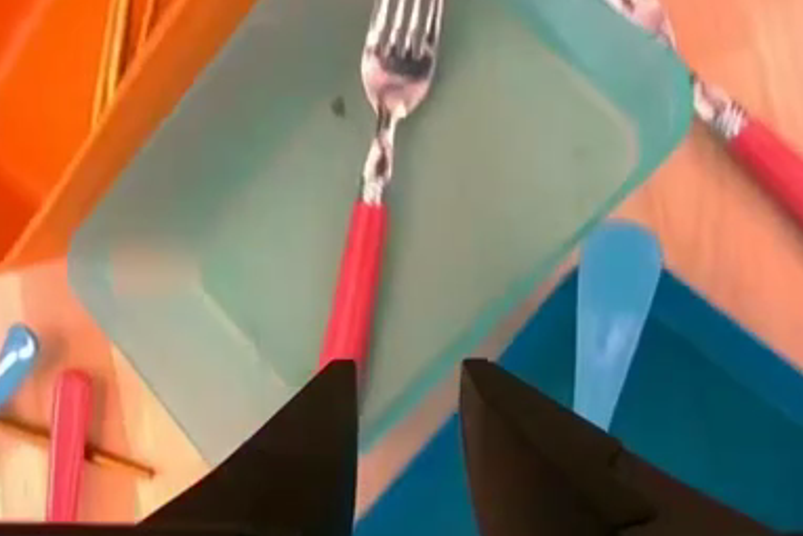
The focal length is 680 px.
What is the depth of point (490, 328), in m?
0.255
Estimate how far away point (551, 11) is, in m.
0.217
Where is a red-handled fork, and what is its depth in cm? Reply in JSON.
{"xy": [377, 198], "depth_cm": 25.5}
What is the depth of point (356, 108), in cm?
27.5
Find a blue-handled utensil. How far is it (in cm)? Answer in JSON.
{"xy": [610, 312], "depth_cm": 17.9}
